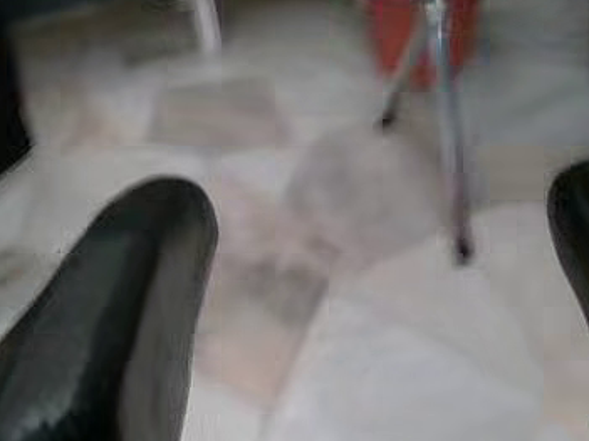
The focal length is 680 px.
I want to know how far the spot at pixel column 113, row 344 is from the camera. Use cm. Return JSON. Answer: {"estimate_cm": 6.2}
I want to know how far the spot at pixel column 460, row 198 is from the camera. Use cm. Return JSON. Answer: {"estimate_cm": 103.0}
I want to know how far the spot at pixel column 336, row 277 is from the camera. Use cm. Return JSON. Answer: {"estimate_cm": 105.6}
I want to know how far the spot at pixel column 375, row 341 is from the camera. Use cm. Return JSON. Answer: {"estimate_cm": 97.0}
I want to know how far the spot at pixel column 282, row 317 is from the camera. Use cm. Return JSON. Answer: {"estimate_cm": 101.1}
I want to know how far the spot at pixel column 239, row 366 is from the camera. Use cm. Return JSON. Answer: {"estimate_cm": 95.7}
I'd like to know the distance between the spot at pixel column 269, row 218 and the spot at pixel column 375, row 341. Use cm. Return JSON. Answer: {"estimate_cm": 29.8}
